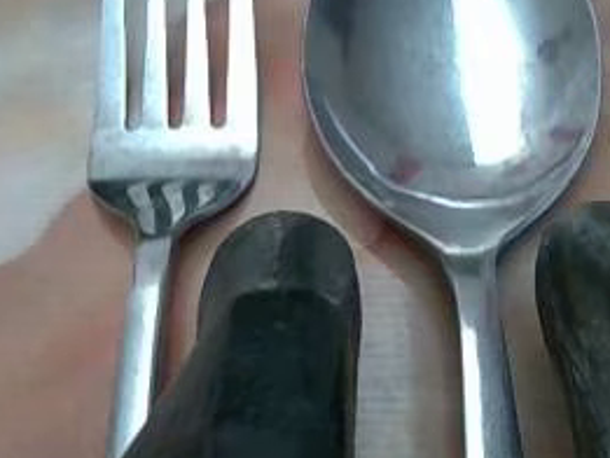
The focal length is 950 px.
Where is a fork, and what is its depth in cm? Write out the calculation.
Location: (155, 171)
Endpoints: (89, 188), (246, 188)
Size in the image = 246 - 89 = 157 px
Physical size: about 2.2 cm
Distance from the camera = focal length * physical size / size in the image = 950 * 2.2 / 157 = 13.3 cm
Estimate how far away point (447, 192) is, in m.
0.122
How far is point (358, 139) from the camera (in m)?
0.128
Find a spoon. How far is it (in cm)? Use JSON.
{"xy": [452, 36], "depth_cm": 12.7}
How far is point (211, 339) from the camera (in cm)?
8.6
